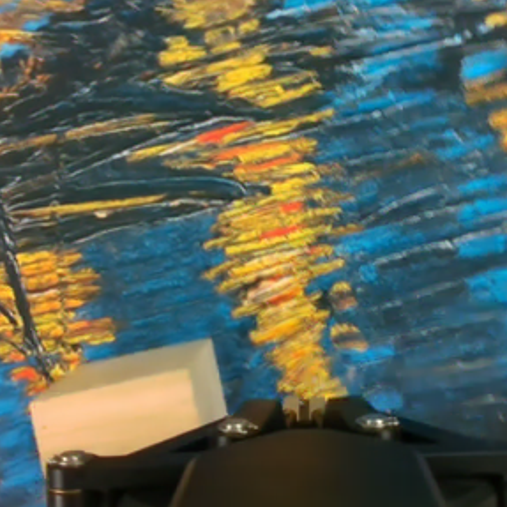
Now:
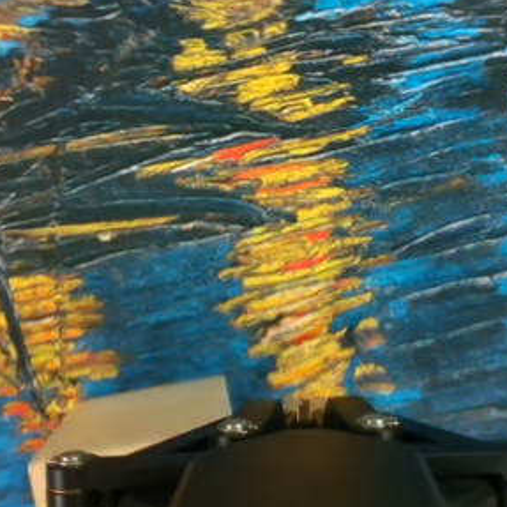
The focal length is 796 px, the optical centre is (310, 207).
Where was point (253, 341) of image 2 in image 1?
[236, 304]
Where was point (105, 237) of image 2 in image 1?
[101, 215]
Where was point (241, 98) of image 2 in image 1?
[220, 87]
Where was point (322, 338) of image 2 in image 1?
[298, 300]
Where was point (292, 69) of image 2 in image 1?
[264, 61]
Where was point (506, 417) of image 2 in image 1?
[471, 369]
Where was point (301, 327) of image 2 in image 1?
[278, 290]
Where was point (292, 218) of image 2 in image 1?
[267, 191]
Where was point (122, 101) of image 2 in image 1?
[114, 94]
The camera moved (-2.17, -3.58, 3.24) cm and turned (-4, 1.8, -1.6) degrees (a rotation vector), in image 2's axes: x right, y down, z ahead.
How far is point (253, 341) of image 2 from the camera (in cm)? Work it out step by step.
Same point in image 1: (236, 304)
Lens distortion: small
With the camera's turn undone = (236, 304) rotated by (4, -1.8, 1.6) degrees = (209, 246)
Parallax in y = 246 - 341 = -95 px
Pixels from centre = 246 - 207 = 39 px
Depth = (focal length × move down - pixels from centre × move ahead) / parallax = (796 × (-3.58) - 39 × 3.24) / (-95) = (-2849.68 - 126.36) / (-95) = -2976.04 / (-95) = 31.3 cm
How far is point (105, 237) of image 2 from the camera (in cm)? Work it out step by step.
Same point in image 1: (101, 215)
Lens distortion: small
With the camera's turn undone = (101, 215) rotated by (4, -1.8, 1.6) degrees = (74, 153)
Parallax in y = 153 - 237 = -84 px
Pixels from centre = 153 - 207 = -54 px
Depth = (focal length × move down - pixels from centre × move ahead) / parallax = (796 × (-3.58) - (-54) × 3.24) / (-84) = (-2849.68 - (-174.96)) / (-84) = -2674.72 / (-84) = 31.8 cm
